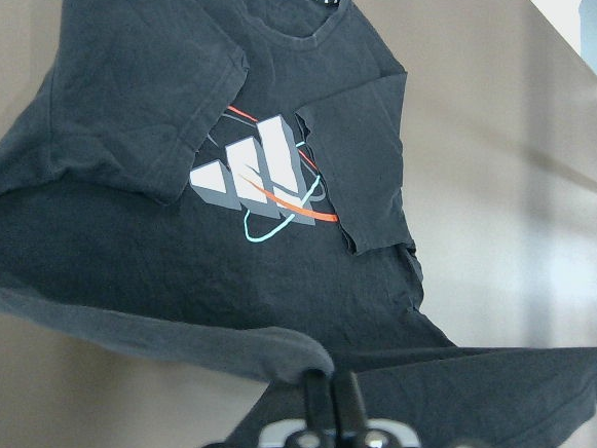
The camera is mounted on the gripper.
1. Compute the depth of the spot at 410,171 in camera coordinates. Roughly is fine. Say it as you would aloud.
seventy-one centimetres
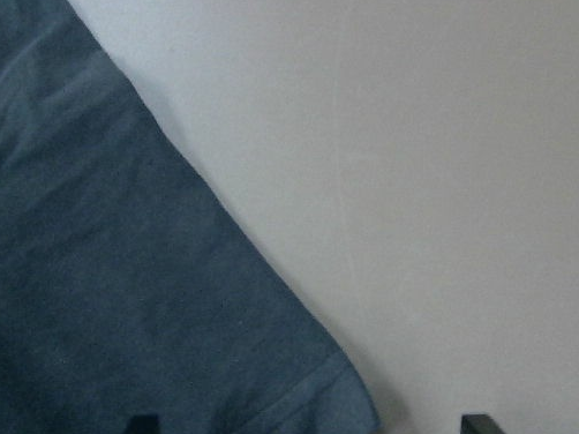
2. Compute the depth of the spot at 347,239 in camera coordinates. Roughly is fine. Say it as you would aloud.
twenty centimetres
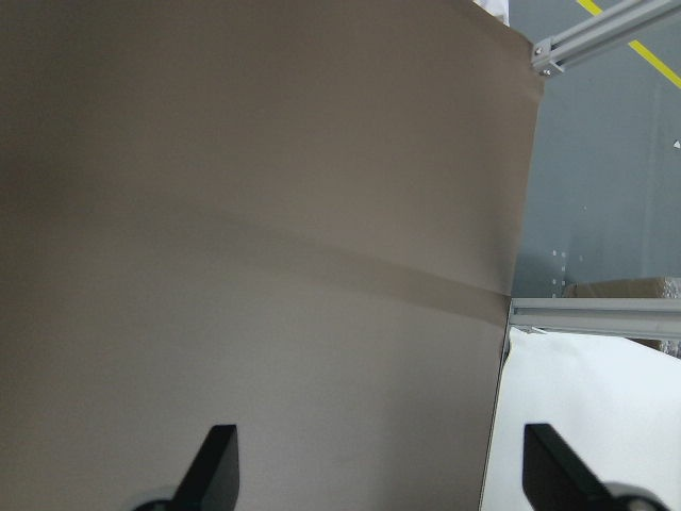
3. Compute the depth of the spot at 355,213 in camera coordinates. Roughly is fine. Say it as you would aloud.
fifty-one centimetres
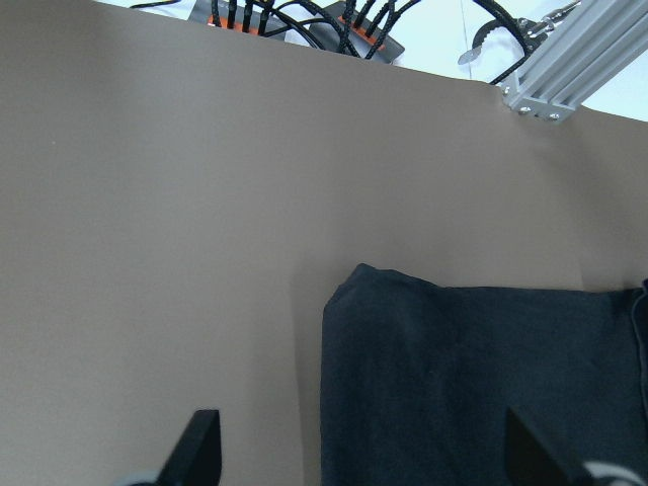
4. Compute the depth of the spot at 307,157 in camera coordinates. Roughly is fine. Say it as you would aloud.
forty centimetres
